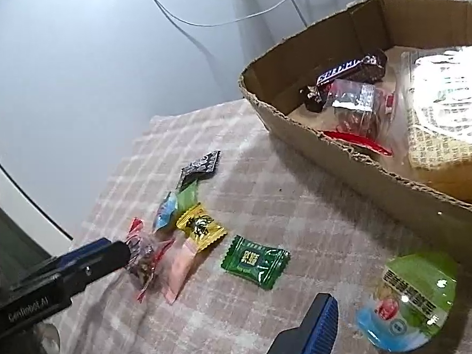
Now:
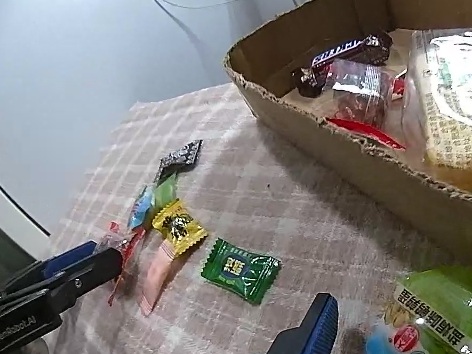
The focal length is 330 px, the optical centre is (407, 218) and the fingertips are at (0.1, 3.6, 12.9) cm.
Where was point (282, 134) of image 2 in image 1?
[291, 145]
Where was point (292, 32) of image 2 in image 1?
[298, 53]
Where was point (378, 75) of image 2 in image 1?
[372, 93]
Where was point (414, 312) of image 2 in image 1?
[395, 288]
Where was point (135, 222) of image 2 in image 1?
[160, 223]
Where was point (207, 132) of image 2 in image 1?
[224, 144]
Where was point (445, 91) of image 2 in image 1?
[423, 106]
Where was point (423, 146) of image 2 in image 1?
[403, 152]
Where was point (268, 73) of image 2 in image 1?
[277, 91]
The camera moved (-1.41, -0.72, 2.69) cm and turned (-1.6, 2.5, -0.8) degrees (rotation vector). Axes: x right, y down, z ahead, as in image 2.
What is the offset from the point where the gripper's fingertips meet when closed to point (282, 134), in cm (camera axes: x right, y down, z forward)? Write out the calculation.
Match in image 1: (291, 145)
Lens distortion: too large to triangulate
Depth by eye ≈ 19.5 cm
Right of the camera ≈ -8.0 cm
Down from the camera ≈ -5.4 cm
Offset = (right, down, depth) - fingertips = (-8.0, -5.4, 19.5) - (0.1, 3.6, 12.9) = (-8.1, -9.0, 6.6) cm
Would the fingertips close on that exact spot? no
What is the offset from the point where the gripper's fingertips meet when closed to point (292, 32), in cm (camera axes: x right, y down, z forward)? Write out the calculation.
Match in image 1: (298, 53)
Lens distortion: too large to triangulate
Depth by eye ≈ 21.3 cm
Right of the camera ≈ -8.9 cm
Down from the camera ≈ -14.3 cm
Offset = (right, down, depth) - fingertips = (-8.9, -14.3, 21.3) - (0.1, 3.6, 12.9) = (-9.0, -17.9, 8.4) cm
Would the fingertips close on that exact spot? no
